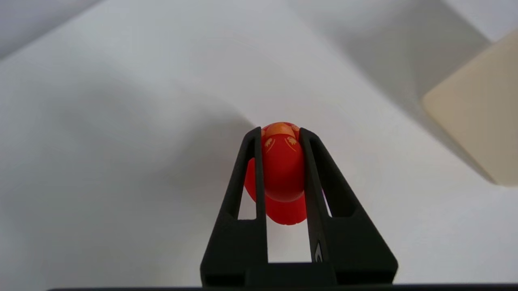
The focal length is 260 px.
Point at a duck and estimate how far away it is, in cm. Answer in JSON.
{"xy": [282, 169], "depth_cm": 11.4}
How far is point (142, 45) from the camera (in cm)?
20.6
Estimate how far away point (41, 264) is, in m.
0.154
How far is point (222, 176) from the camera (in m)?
0.180
